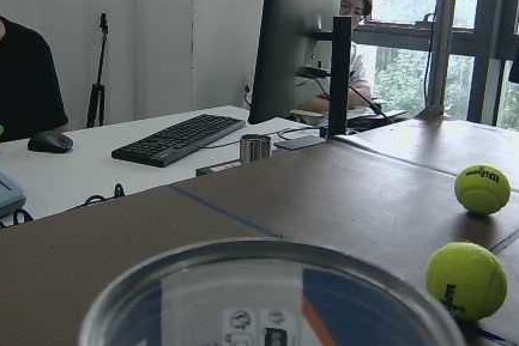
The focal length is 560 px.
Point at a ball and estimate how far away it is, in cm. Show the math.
Position in the image: (465, 277)
Edges: (444, 303), (493, 254)
Size in pixels = sqrt((493 - 444)^2 + (303 - 254)^2) = 69 px
Physical size: about 6.1 cm
Distance = focal length * physical size / size in pixels = 560 * 6.1 / 69 = 49.5 cm
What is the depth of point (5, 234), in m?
0.644
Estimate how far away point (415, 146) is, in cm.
106.7
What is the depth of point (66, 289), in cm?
53.2
